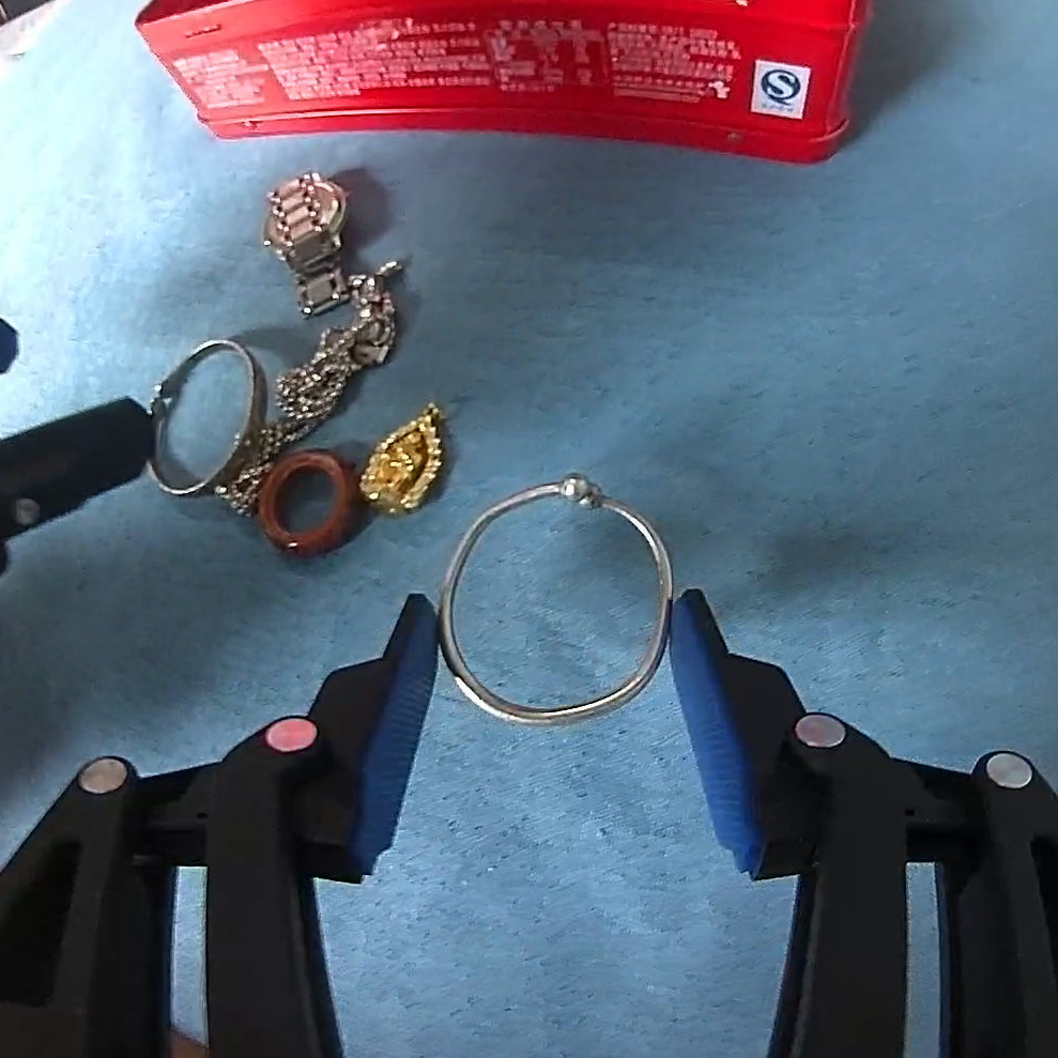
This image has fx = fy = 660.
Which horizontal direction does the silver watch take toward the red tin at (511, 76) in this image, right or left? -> right
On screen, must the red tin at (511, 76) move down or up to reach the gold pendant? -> down
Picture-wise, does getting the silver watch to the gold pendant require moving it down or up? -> down
